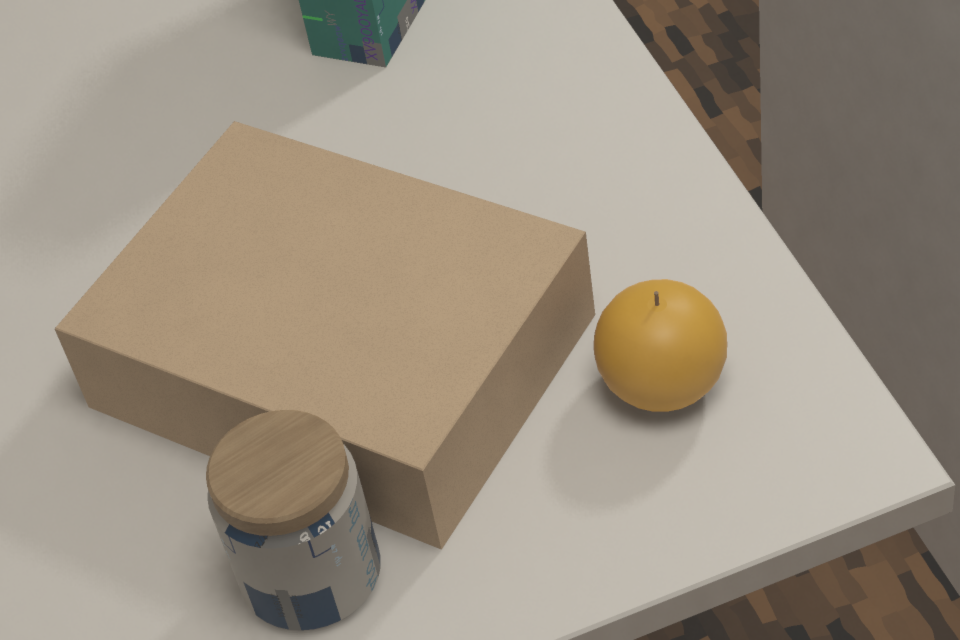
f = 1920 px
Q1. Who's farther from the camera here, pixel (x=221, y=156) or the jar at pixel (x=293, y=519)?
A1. pixel (x=221, y=156)

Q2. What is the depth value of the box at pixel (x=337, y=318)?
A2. 112.8 cm

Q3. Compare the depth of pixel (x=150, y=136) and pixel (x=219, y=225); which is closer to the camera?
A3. pixel (x=219, y=225)

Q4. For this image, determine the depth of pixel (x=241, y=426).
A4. 104.5 cm

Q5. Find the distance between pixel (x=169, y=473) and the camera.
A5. 116.6 cm

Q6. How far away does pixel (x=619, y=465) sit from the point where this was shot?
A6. 113.0 cm

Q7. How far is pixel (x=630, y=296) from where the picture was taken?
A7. 112.2 cm

